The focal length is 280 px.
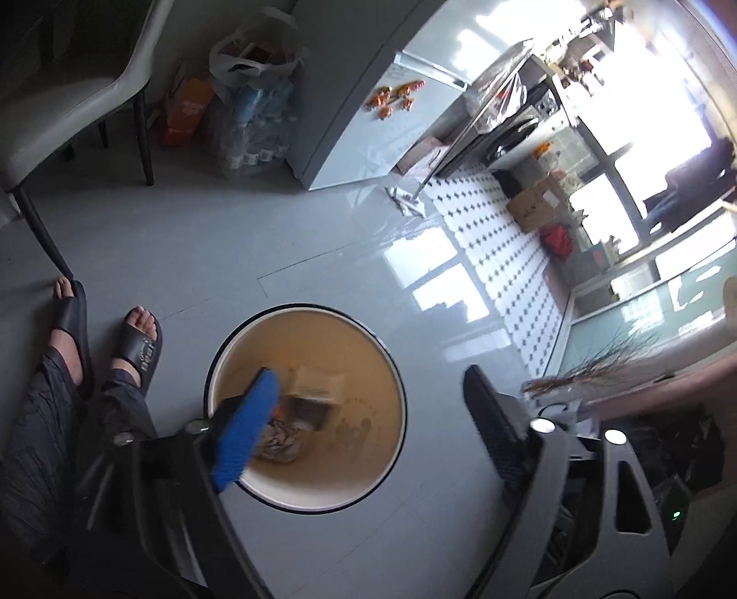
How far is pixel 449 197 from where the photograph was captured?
1465 millimetres

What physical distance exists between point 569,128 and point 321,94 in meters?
2.409

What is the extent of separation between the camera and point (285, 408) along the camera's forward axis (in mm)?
448

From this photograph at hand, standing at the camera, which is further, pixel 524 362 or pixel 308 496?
pixel 524 362

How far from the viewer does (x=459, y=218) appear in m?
1.429

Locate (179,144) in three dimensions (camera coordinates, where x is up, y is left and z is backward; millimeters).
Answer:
(511, 638, -704)

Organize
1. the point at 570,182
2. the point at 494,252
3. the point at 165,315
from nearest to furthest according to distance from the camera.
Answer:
the point at 165,315, the point at 494,252, the point at 570,182

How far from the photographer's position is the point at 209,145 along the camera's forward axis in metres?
0.747

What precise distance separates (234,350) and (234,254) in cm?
52.9

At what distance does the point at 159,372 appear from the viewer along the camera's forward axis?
50.7cm

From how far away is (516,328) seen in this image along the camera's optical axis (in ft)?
4.444

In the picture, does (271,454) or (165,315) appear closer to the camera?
(271,454)

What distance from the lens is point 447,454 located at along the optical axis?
0.836 metres

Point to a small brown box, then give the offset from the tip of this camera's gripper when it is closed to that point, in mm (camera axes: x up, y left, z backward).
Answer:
(313, 387), offset (-123, 92, -332)

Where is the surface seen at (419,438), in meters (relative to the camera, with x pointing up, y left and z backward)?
(-0.455, -0.166, -0.809)

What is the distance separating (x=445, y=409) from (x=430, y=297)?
426 mm

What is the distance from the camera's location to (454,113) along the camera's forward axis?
103.8cm

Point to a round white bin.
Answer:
(392, 369)

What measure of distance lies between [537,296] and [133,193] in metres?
2.157
